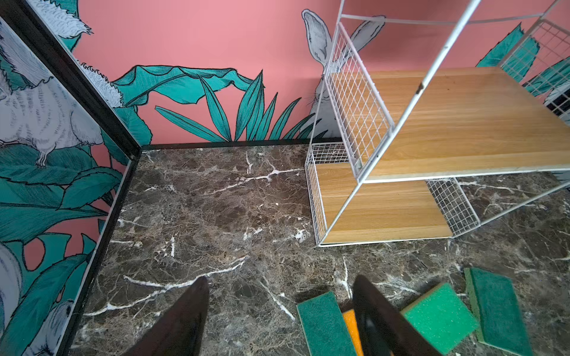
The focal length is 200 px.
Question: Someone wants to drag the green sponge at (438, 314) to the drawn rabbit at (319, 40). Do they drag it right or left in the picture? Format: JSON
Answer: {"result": "left"}

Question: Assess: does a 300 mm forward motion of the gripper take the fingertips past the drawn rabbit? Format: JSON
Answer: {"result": false}

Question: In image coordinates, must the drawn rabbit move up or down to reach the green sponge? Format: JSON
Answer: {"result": "down"}

